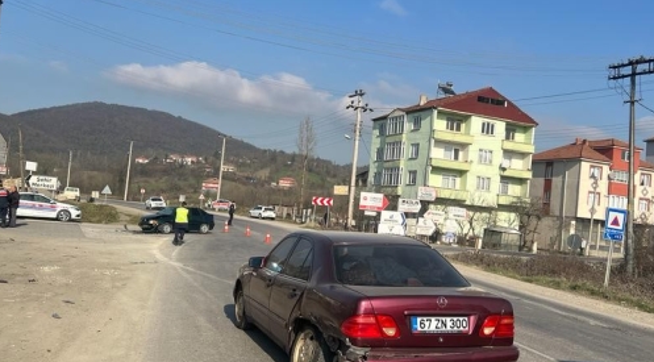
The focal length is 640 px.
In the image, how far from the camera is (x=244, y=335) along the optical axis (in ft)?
26.8

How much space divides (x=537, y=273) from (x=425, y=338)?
24.0m

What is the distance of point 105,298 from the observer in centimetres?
1067

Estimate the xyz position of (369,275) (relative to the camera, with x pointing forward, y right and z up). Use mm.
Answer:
(5744, 383, -857)

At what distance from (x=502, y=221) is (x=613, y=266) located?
3960 cm

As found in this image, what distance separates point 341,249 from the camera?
6.10m

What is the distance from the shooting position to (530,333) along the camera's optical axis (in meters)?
9.95

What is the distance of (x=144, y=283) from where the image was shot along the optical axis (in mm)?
12928

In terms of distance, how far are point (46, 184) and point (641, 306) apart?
39637 millimetres

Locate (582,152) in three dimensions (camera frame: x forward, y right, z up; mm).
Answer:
(73532, 29872, 3384)

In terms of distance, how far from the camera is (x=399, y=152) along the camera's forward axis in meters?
72.0

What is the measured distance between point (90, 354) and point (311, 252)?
8.58 ft

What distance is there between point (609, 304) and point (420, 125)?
5314cm

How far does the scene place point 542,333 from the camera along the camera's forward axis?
1011 cm

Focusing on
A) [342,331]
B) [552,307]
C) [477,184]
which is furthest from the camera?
[477,184]

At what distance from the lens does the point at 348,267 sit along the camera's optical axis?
5840 mm

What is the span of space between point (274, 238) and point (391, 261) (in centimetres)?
2889

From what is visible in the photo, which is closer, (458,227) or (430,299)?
(430,299)

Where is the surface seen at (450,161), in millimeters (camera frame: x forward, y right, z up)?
(67534, 13214, 2102)

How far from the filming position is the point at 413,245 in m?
6.47

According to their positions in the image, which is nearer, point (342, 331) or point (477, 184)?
point (342, 331)

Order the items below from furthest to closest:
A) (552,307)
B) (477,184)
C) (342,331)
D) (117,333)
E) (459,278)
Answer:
1. (477,184)
2. (552,307)
3. (117,333)
4. (459,278)
5. (342,331)

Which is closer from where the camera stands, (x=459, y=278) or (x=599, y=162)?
(x=459, y=278)
